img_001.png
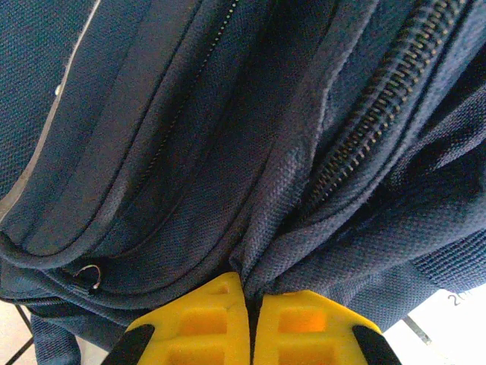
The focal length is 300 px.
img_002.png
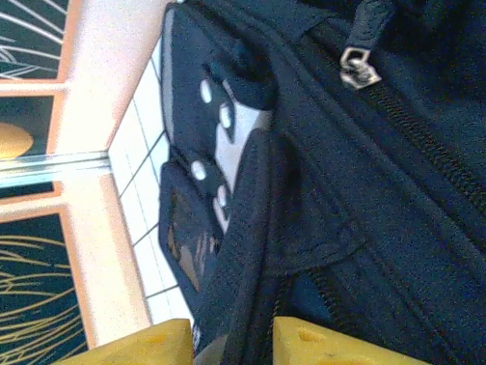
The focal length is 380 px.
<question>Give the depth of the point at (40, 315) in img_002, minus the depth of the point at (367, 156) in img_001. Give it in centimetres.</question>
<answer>59.4 cm</answer>
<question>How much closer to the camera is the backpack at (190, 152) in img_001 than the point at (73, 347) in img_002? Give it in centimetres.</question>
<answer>57.0 cm</answer>
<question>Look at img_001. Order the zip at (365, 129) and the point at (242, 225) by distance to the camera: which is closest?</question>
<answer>the zip at (365, 129)</answer>
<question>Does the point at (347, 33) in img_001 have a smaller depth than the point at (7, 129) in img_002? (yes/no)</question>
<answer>yes</answer>
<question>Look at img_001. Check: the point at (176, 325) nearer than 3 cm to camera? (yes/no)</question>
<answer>no</answer>
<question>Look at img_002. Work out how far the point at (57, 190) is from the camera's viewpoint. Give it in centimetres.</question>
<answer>75.1 cm</answer>
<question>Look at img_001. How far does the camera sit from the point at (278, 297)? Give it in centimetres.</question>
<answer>7.7 cm</answer>
